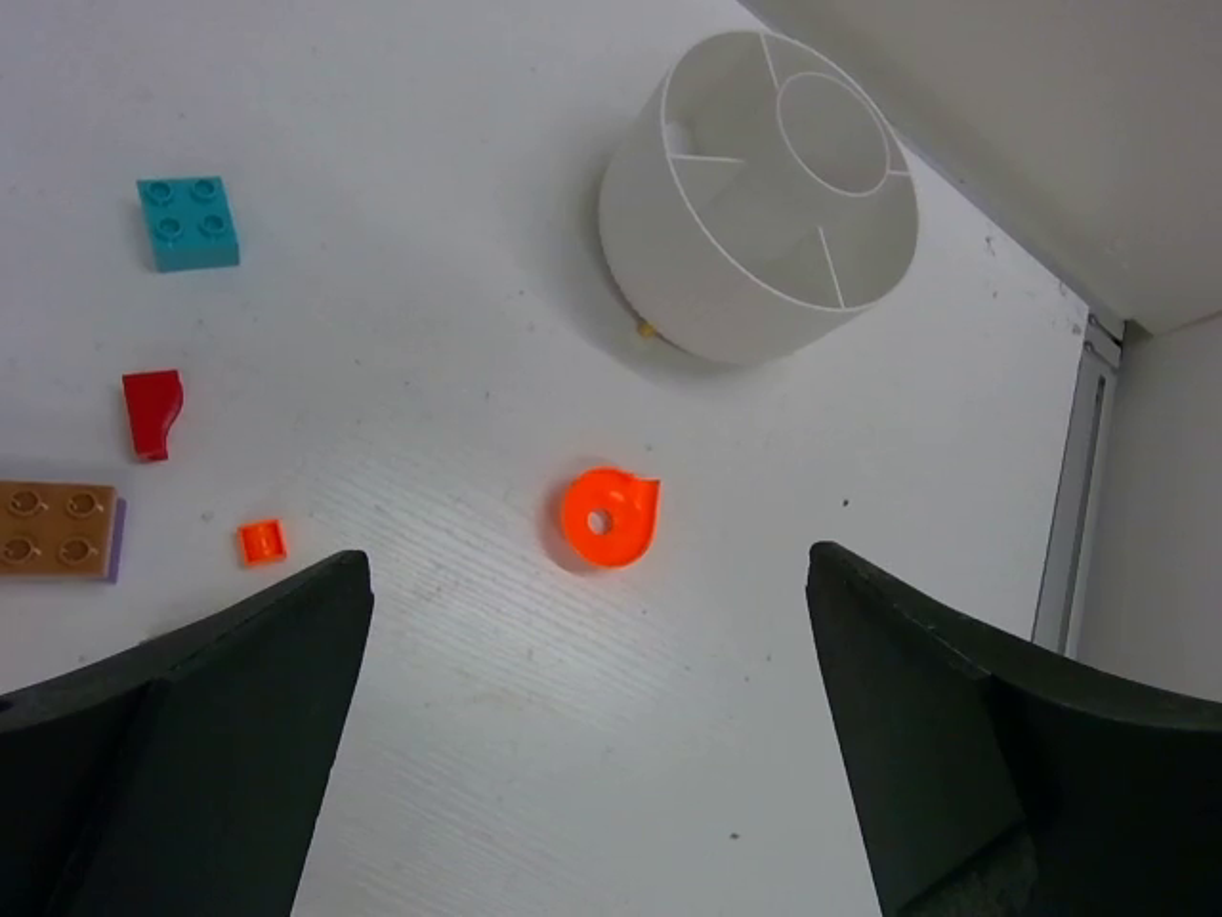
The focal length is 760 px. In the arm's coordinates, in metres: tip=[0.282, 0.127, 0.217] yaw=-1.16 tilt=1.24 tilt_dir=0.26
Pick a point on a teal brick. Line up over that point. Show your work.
Teal brick: pixel (188, 220)
Going straight down, the gripper lands at: (415, 649)
Offset right in the image ≈ -0.109 m
Offset up in the image ≈ 0.162 m
Image right, in the arm's axes = (cos(yaw), sin(yaw)) = (cos(-1.16), sin(-1.16)) = (0.399, -0.917)
Image up, in the arm's axes = (-sin(yaw), cos(yaw)) = (0.917, 0.399)
Move = offset right * image right + offset up * image up = -0.109 * (0.399, -0.917) + 0.162 * (0.917, 0.399) = (0.105, 0.165) m
Target = tip + move = (0.282, 0.127) + (0.105, 0.165) = (0.387, 0.292) m
Distance to move = sqrt(0.105^2 + 0.165^2) = 0.196 m
Lined up before the move (within 0.02 m)? 0.196 >= 0.02, so no
